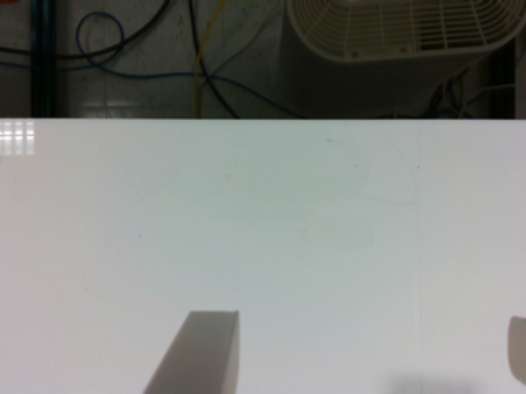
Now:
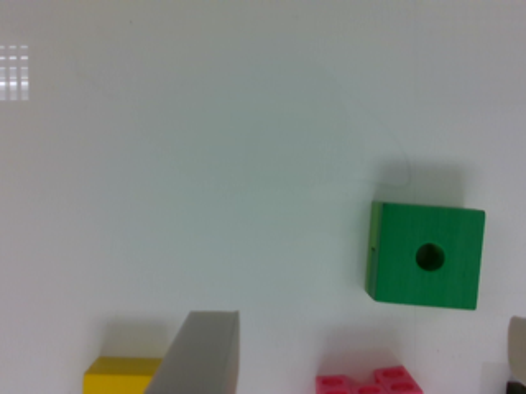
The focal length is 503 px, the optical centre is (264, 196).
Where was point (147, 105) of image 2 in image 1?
[158, 324]
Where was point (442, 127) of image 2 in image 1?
[453, 344]
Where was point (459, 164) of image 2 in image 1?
[469, 382]
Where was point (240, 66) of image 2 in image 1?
[251, 284]
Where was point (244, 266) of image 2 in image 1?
out of view
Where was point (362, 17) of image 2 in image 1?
[370, 235]
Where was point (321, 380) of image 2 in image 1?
out of view
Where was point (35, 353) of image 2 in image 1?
out of view
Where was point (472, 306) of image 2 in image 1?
out of view
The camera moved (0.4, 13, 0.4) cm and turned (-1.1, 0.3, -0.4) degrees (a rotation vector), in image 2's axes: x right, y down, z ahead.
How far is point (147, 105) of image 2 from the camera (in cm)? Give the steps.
Match in image 1: (158, 324)
Lens distortion: small
With the camera's turn undone = (158, 324) rotated by (1.1, -0.3, 0.4) degrees = (155, 313)
Parallax in y = 313 - 105 = 208 px
Pixels from centre = 313 - 196 = 117 px
Depth = (focal length * move down - pixels from centre * move ahead) / parallax = (503 * 13 - 117 * 0.4) / 208 = (6539 - 46.8) / 208 = 6492.2 / 208 = 31.2 cm
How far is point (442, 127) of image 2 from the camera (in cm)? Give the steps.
Match in image 1: (453, 344)
Lens distortion: small
With the camera's turn undone = (453, 344) rotated by (1.1, -0.3, 0.4) degrees = (448, 335)
Parallax in y = 335 - 127 = 208 px
Pixels from centre = 335 - 196 = 139 px
Depth = (focal length * move down - pixels from centre * move ahead) / parallax = (503 * 13 - 139 * 0.4) / 208 = (6539 - 55.6) / 208 = 6483.4 / 208 = 31.2 cm
